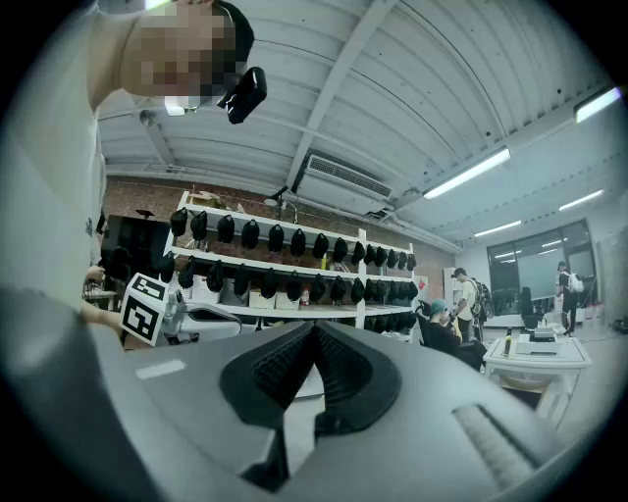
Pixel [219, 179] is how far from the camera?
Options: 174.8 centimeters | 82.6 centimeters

174.8 centimeters

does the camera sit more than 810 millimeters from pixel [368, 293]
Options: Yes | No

Yes

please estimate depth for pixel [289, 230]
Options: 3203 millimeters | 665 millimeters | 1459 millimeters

1459 millimeters

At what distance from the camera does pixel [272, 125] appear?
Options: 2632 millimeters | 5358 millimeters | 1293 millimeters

1293 millimeters

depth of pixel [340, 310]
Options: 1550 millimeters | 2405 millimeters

1550 millimeters

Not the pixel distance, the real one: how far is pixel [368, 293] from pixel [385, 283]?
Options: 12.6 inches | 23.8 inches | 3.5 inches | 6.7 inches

12.6 inches

